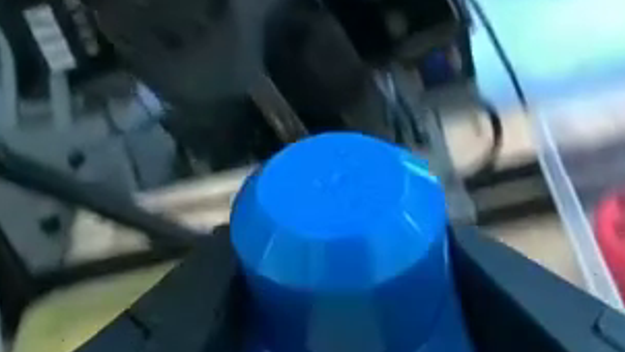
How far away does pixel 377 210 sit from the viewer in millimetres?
78

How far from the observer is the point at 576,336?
0.227 feet

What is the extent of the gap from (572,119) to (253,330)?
54.4cm

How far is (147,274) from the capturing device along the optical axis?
24.96 inches

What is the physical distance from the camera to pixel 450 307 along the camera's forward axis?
9.2cm

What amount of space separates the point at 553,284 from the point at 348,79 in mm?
170

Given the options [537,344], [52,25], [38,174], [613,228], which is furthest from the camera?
[52,25]

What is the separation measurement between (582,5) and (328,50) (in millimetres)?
2858

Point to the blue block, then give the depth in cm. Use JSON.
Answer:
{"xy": [342, 259], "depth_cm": 7.5}

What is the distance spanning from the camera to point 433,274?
81mm

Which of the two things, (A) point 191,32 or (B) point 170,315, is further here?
(A) point 191,32

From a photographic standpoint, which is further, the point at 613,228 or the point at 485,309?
the point at 613,228

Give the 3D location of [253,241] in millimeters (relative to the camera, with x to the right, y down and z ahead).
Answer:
(-7, 8, 79)

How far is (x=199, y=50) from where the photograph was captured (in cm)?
20.1

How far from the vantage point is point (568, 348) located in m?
0.067

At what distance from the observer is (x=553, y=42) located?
2599 millimetres

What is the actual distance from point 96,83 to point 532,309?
1873mm

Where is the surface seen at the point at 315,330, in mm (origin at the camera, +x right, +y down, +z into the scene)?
(0, 18, 79)
